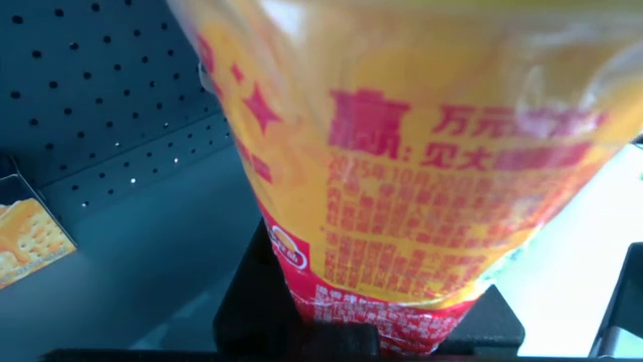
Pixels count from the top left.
> Distance of the perforated back panel at (90, 91) from camera < 170 mm?
No
> I'd like the distance from the camera to point (64, 108). Tell me briefly.
282 mm.
> the depth at point (55, 207)? Answer in a sentence.
That's 324 mm.
> Range to point (33, 171)? Tell me briefly.
Roughly 292 mm from the viewpoint.
> How far does the camera sit from point (211, 100)? Tell me briefly.
About 387 mm.
